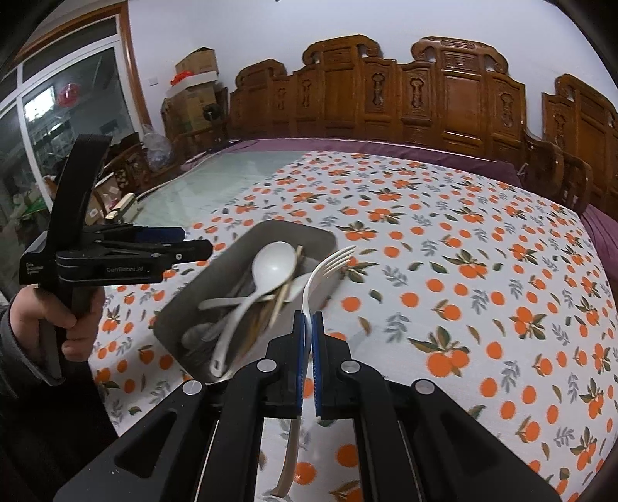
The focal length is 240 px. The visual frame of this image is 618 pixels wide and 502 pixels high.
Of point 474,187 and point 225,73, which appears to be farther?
point 225,73

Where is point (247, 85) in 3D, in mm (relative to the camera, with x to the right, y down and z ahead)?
(-476, -1385, 1463)

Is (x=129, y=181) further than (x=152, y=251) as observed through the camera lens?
Yes

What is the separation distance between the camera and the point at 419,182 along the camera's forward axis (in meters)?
0.456

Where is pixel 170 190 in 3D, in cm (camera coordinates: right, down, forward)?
(-49.0, -25.2, 72.2)

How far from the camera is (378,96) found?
40.19 inches

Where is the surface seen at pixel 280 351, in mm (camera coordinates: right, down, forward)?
(-10, 35, 88)

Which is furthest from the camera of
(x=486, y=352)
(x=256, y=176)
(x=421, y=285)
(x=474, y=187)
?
(x=256, y=176)

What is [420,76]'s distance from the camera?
83.6 cm

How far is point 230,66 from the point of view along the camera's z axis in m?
1.465

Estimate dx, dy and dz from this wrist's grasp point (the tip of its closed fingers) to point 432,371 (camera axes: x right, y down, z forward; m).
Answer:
(0.113, 0.065, 0.050)

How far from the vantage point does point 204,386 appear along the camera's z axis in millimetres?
65

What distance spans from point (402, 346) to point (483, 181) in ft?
1.601

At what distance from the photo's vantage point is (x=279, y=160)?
2.298ft

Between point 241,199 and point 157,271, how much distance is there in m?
0.406

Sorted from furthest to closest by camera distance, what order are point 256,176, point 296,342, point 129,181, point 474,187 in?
1. point 129,181
2. point 256,176
3. point 474,187
4. point 296,342

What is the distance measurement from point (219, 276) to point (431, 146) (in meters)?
1.177

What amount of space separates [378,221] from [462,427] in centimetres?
34.5

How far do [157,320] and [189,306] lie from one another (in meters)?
0.045

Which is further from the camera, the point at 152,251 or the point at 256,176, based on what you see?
the point at 256,176

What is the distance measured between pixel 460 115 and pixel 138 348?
1.393 meters

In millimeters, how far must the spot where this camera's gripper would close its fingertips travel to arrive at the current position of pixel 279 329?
94

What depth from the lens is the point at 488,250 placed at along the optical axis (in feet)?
0.902

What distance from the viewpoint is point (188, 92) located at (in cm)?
139.6

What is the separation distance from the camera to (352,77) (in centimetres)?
103.9

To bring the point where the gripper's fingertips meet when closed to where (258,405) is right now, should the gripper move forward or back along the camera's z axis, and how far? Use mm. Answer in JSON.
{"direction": "back", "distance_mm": 69}

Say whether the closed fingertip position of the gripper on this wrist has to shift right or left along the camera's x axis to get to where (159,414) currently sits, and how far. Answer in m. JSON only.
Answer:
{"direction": "left", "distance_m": 0.044}
